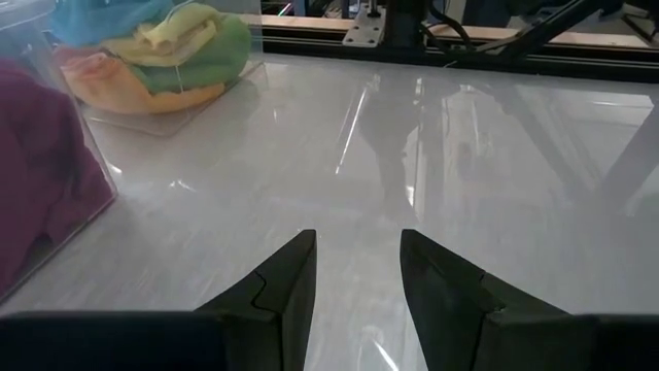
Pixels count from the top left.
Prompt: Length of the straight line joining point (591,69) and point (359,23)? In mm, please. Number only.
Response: 330

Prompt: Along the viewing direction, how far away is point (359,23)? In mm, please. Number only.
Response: 535

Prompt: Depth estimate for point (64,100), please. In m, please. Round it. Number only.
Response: 0.22

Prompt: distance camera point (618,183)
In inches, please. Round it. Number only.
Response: 11

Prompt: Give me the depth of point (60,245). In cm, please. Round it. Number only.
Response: 24

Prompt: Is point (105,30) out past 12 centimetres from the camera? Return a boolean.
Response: true

